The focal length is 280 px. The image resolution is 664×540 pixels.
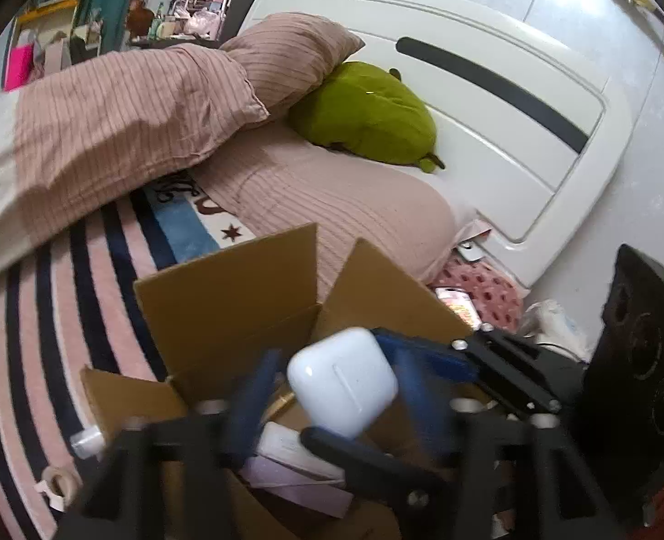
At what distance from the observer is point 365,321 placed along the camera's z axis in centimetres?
20.6

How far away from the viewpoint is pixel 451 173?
0.586 metres

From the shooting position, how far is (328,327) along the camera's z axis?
9.13 inches

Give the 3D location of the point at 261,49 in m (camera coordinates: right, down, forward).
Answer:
(-0.125, -0.388, 0.367)

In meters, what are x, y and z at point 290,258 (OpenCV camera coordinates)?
(-0.029, -0.008, 0.192)

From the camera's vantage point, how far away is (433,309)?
16.9cm

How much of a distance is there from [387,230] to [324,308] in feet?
0.616

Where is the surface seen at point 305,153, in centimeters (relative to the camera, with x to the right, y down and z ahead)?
(-5.4, -23.3, 52.5)

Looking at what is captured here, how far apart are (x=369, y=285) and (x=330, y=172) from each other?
0.338 m

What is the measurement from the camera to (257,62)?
372 mm

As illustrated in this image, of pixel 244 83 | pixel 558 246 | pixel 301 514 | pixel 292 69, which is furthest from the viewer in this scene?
pixel 558 246

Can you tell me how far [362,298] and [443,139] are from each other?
552mm

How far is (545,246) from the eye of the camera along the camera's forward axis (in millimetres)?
482

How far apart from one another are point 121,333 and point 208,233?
20.8 cm

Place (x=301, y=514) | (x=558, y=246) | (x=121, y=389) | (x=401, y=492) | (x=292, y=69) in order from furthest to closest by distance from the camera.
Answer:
(x=558, y=246), (x=292, y=69), (x=301, y=514), (x=121, y=389), (x=401, y=492)

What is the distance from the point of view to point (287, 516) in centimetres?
16.0

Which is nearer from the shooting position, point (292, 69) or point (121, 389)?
point (121, 389)

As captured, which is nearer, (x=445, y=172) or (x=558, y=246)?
(x=558, y=246)

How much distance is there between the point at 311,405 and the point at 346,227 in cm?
29.1

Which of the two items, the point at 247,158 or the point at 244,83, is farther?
the point at 247,158

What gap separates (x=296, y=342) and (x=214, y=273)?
4.59 inches

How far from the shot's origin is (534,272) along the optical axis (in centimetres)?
51.3

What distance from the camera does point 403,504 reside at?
66 millimetres
